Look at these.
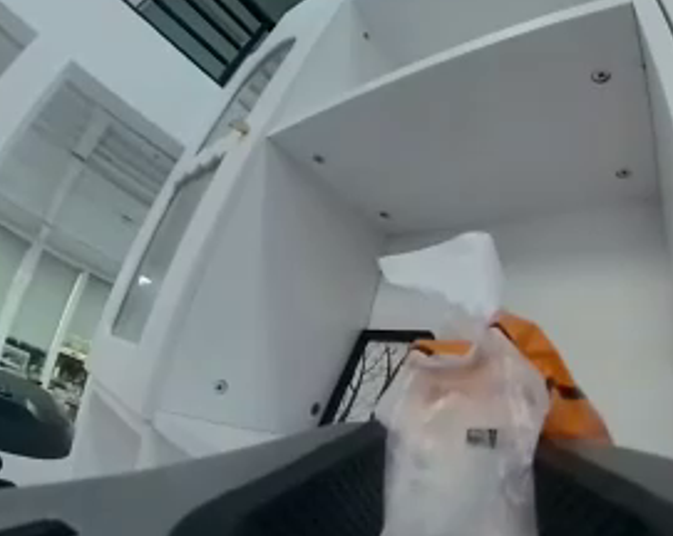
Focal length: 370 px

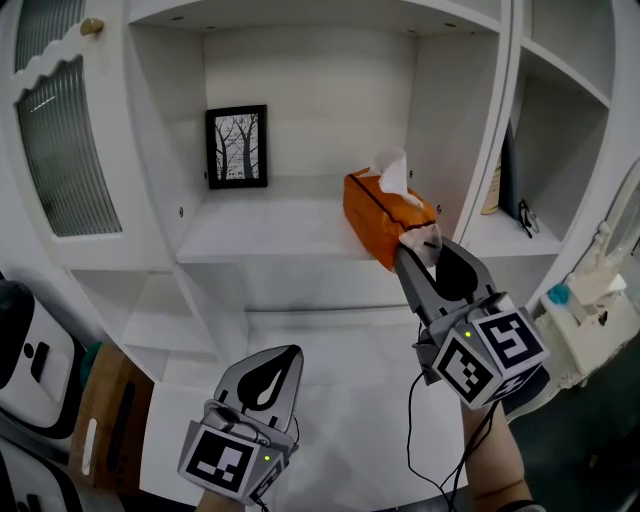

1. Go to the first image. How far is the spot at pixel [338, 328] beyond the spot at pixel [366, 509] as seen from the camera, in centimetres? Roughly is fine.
37
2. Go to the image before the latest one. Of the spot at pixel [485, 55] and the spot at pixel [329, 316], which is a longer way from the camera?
spot at pixel [329, 316]
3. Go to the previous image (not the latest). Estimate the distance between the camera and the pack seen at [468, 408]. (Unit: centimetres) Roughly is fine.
10
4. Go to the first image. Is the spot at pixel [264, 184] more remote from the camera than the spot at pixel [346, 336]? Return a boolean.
false
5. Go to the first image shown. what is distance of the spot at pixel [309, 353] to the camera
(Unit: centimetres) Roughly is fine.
44
